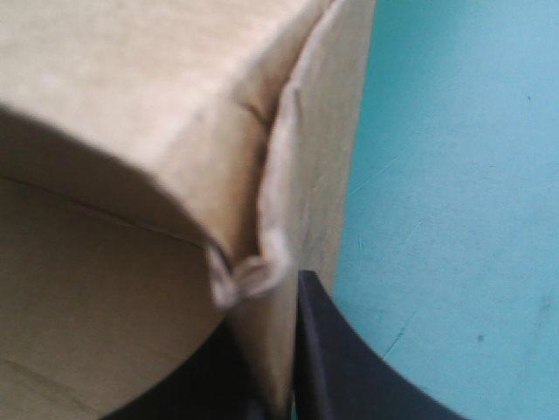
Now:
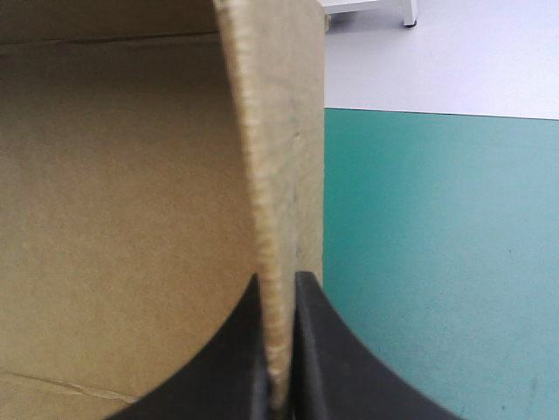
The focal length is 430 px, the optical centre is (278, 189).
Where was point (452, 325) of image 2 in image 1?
[421, 189]
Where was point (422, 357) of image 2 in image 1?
[355, 234]
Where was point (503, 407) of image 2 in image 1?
[494, 339]
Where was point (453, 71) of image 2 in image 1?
out of view
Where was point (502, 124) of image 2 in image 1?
out of view
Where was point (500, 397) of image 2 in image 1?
[492, 320]
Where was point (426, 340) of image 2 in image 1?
[369, 209]
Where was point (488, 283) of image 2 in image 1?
[500, 134]
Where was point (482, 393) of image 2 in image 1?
[456, 307]
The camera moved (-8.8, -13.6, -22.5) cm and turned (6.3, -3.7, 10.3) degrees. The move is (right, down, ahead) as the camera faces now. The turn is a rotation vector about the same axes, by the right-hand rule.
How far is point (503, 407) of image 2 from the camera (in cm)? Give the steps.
Same point in image 1: (494, 339)
Lens distortion: small
Without the rotation = (494, 339) rotated by (-6.3, 3.7, -10.3) degrees = (570, 353)
Parallax in x = 570 - 503 = 67 px
Pixels from centre = 570 - 278 = 292 px
Depth = (focal length × move right - pixels from centre × move ahead) / parallax = (430 × (-8.8) - 292 × (-22.5)) / 67 = (-3784 - (-6570)) / 67 = 2786 / 67 = 41.6 cm
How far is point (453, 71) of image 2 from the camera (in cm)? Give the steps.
Same point in image 1: out of view, so can't triangulate
Estimated depth ≈ 73.5 cm
